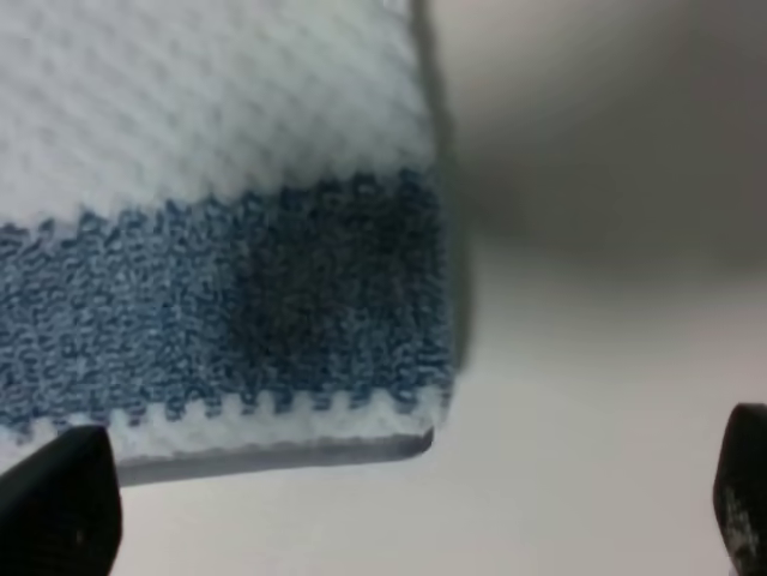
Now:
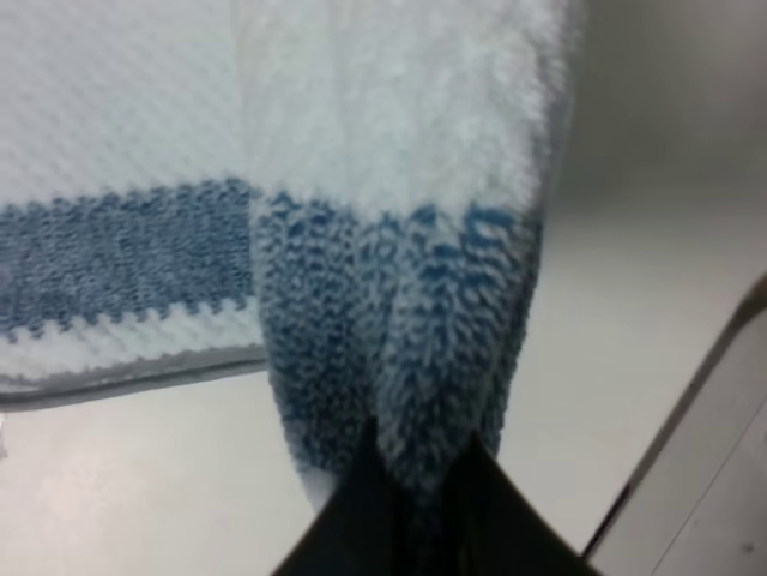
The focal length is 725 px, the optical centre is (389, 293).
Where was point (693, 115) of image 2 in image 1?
out of view
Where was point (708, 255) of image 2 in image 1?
out of view
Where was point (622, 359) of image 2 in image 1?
out of view
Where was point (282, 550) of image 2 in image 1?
on the gripper
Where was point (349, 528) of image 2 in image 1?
on the gripper
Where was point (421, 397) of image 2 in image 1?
moved
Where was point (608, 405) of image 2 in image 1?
out of view
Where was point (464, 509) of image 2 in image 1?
on the gripper
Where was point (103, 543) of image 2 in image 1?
out of view
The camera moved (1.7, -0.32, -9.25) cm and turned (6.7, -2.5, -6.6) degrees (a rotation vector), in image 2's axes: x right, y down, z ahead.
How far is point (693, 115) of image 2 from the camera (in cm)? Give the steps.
Same point in image 1: out of view, so can't triangulate
Depth ≈ 24.9 cm
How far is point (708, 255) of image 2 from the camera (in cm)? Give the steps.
Same point in image 1: out of view, so can't triangulate
Depth ≈ 25.3 cm
